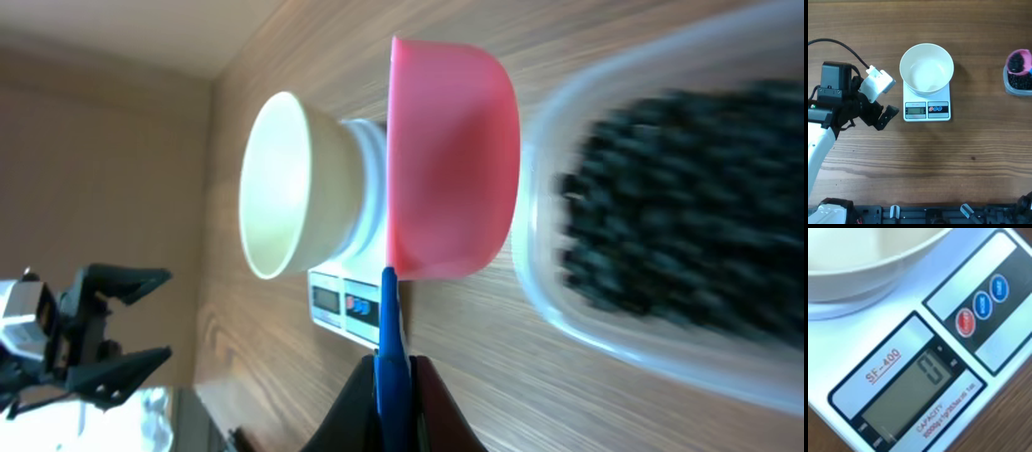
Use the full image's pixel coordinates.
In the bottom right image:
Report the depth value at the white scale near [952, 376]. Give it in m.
Roughly 0.264 meters.
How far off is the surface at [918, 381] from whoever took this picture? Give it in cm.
Depth: 25.8 centimeters.
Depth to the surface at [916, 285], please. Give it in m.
Maybe 0.271 meters.
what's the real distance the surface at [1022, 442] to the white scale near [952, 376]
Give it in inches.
Roughly 2.2 inches in a straight line.
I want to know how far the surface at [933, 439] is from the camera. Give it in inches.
The depth is 9.9 inches.
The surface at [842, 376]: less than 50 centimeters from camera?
Yes.
